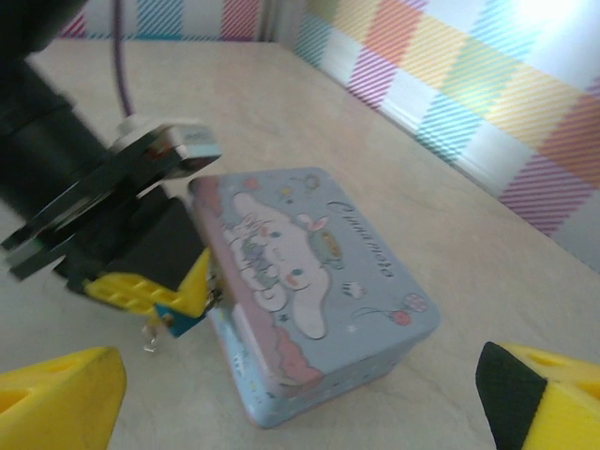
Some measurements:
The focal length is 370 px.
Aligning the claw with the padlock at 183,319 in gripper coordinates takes 6.9 centimetres left and 7.5 centimetres down.
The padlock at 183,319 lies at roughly 22.0 centimetres from the camera.
